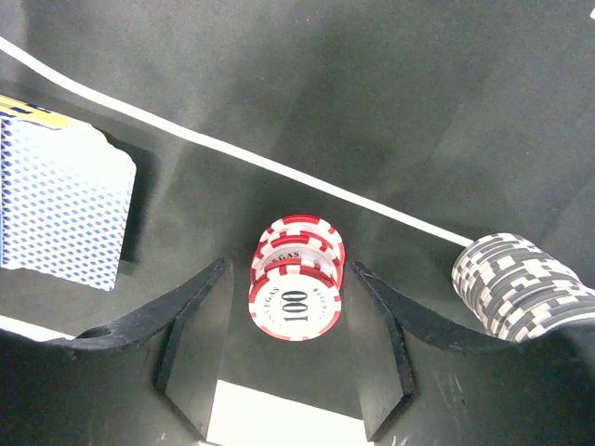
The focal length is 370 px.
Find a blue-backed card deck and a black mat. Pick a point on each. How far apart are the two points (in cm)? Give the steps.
Blue-backed card deck: pixel (60, 209), depth ≈ 14.0 cm
Black mat: pixel (390, 111), depth ≈ 14.1 cm
Gap in the image plane ≈ 13.3 cm
Depth gap = 14.1 − 14.0 = 0.1 cm
Distance = √(gap in the image plane² + depth gap²) = √(13.3² + 0.1²) = 13.3 cm
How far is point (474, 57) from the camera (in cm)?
13.2
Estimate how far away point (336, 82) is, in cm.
13.7
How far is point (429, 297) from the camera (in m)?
0.180
